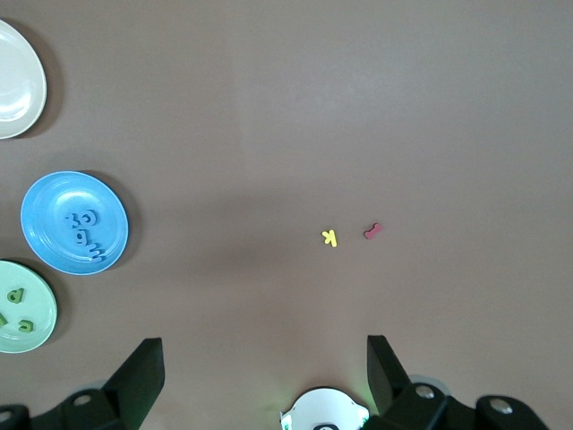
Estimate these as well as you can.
Does the gap between the lens and the spot at (275, 308) exceed 100 centimetres? Reply YES or NO.
Answer: NO
Please compare the spot at (343, 109) and the spot at (196, 380) and say which is nearer to the camera. Reply in plain English.
Answer: The nearer one is the spot at (343, 109).
So how far away from us is the spot at (100, 335) in this picture? Reply in plain English.
Answer: 71.7 centimetres from the camera.
Is it the spot at (201, 347) or the spot at (429, 159) that's farther from the camera? Reply in plain English.
Answer: That would be the spot at (201, 347).
What is the distance between the camera and the spot at (518, 323)? Reply in plain English.
Answer: 69.6 centimetres, roughly.
